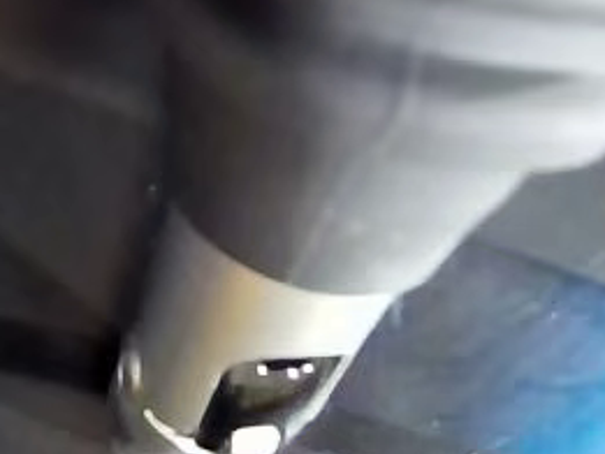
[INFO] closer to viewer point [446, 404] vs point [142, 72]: Point [142, 72]
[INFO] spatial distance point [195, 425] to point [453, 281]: 64 millimeters
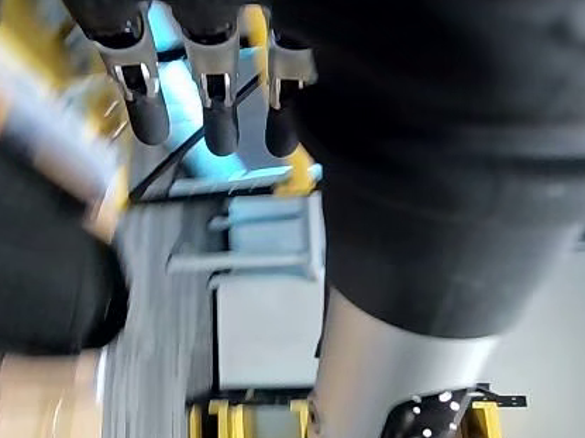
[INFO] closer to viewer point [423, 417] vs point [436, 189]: Point [436, 189]
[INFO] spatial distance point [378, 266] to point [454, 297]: 13 millimeters
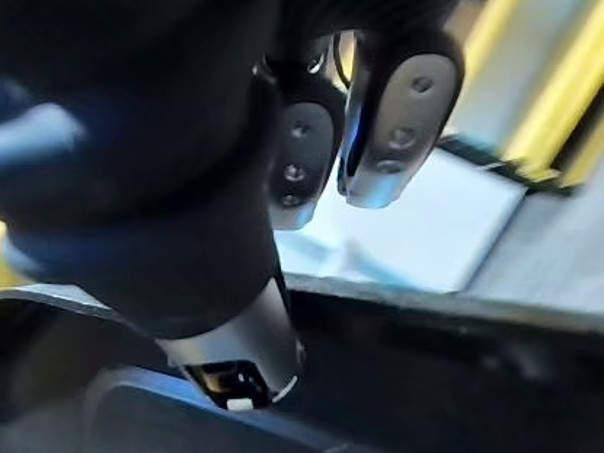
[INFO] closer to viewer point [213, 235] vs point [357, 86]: Point [213, 235]
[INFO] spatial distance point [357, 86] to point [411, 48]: 16 millimeters
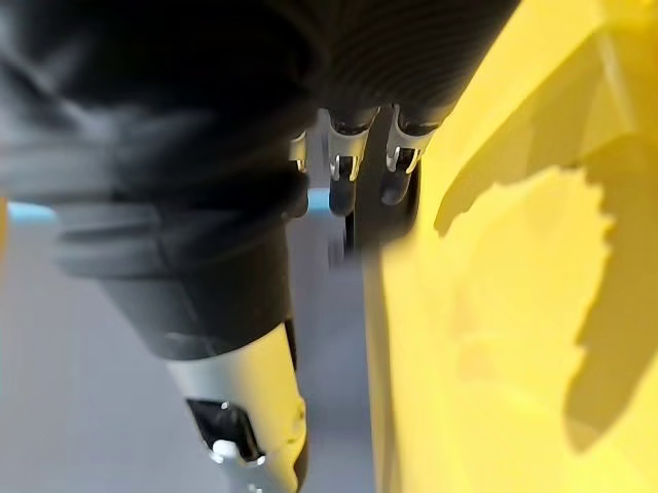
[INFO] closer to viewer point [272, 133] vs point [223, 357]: Point [272, 133]
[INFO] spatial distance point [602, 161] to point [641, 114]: 18 millimeters
